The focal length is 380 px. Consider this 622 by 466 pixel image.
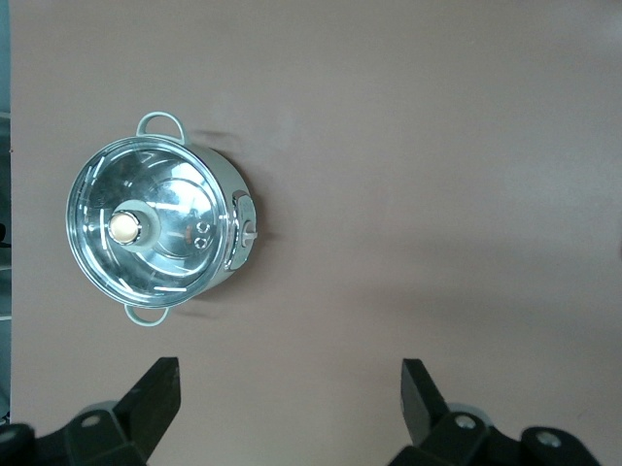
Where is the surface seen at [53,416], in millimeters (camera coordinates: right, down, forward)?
(-512, 353, 735)

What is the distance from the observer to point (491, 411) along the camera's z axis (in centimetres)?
63.7

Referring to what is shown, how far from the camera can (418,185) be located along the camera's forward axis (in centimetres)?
60.7

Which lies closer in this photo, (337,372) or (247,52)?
(247,52)

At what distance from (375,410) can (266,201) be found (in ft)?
1.352

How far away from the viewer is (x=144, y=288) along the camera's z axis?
56.3 centimetres

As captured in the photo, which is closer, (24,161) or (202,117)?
(202,117)

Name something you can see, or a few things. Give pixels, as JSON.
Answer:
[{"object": "grey lidded pot", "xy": [159, 222]}]

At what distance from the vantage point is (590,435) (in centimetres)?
62.3

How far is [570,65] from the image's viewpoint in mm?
563

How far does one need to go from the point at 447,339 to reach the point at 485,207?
22.7cm

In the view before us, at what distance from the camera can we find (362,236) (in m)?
0.627

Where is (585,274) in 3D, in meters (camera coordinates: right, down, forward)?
(0.433, 0.059, 0.595)

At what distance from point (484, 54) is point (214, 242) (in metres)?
0.498

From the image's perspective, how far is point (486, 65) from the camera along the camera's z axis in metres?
0.575

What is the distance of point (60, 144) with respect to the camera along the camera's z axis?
0.666 metres

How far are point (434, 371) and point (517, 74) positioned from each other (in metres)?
0.495

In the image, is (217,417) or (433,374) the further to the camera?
(217,417)
